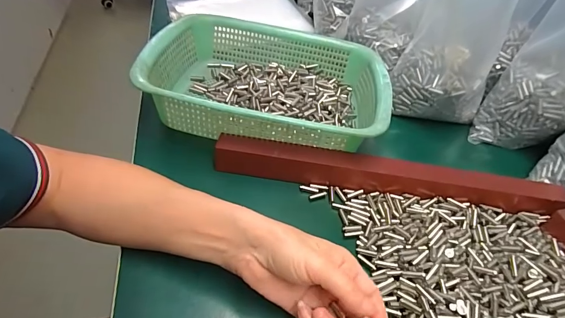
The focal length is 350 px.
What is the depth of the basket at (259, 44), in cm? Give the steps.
Edges: (133, 63), (391, 111)
Physical size ≈ 35.4 cm
Apparent size = sqrt((391 - 133)^2 + (111 - 63)^2) = 262 px
Depth = focal length * physical size / apparent size = 350 * 35.4 / 262 = 47.3 cm
